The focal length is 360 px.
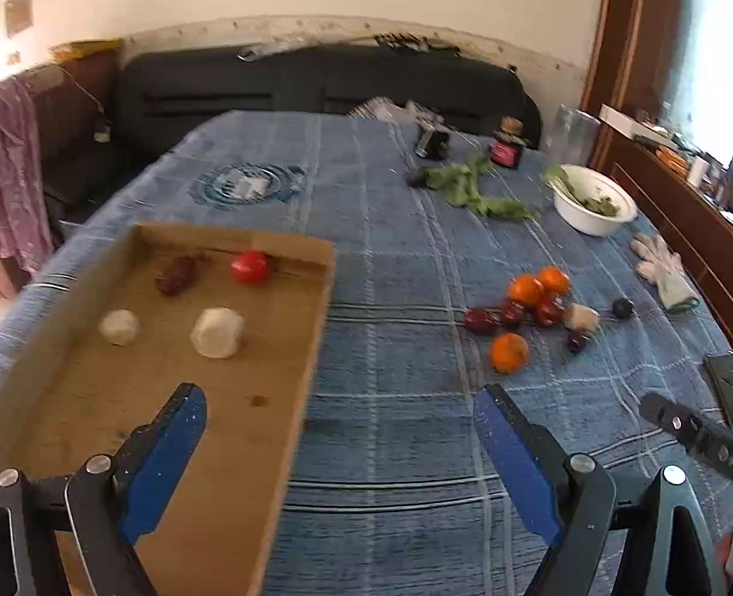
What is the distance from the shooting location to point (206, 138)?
1.811ft

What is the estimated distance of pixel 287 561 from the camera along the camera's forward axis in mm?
157

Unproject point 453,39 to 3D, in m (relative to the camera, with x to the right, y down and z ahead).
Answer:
(0.395, -1.102, 1.248)

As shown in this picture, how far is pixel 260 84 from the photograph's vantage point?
1.188m

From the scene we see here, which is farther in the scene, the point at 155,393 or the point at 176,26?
the point at 176,26

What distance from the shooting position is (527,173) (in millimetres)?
599

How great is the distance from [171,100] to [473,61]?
4.163ft

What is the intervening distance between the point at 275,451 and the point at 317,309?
12.7 centimetres

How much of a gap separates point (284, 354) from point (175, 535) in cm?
15.0

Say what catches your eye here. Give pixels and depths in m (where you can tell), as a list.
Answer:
- cardboard tray (243, 460): 0.193 m
- red tomato (250, 267): 0.295 m
- blue checked cloth (402, 509): 0.190 m
- white bowl (593, 199): 0.468 m
- dark reddish fruit (177, 276): 0.280 m
- white glove (663, 267)

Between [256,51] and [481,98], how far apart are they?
2.970 feet

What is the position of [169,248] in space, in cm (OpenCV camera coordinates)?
(-19.0, -4.7, 31.5)

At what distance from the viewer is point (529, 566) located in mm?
163

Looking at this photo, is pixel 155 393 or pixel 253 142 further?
pixel 253 142

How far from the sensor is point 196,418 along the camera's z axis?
10.2cm

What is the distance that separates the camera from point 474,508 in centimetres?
19.2

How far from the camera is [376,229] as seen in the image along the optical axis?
1.309 ft

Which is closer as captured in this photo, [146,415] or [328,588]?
[328,588]
